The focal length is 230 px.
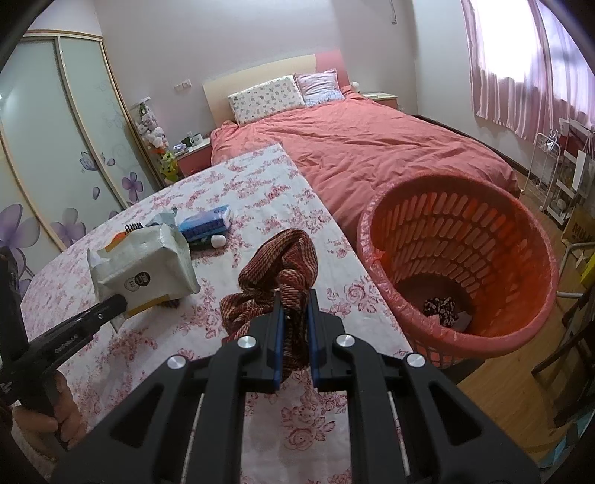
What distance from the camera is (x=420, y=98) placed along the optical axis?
7.526 feet

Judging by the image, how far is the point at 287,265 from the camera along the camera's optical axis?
0.127m

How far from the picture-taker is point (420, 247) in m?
0.380

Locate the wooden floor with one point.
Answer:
(495, 402)

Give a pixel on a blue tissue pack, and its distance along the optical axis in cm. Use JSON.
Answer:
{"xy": [206, 223], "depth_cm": 26.5}

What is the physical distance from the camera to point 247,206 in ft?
1.056

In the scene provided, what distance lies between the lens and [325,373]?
6.6cm

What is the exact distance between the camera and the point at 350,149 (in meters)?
1.002

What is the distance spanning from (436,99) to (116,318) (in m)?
3.289

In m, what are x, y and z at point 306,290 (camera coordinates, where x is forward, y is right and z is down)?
(0.115, 0.005, 0.024)

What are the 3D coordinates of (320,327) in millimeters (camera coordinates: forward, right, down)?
(86, 9, 33)

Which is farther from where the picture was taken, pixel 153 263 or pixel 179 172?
pixel 179 172

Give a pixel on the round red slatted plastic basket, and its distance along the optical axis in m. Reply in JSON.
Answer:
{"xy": [465, 238], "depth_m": 0.327}

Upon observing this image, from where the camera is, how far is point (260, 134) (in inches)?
60.11

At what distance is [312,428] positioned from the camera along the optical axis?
11.4 centimetres

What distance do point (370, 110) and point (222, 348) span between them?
1.863m

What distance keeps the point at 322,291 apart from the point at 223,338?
9.6cm

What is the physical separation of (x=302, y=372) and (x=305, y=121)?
1.733 metres

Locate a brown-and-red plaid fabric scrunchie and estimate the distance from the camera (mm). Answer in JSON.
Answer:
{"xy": [283, 276], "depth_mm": 118}

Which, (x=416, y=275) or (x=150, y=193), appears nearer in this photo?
(x=416, y=275)

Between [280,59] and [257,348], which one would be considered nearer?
[257,348]
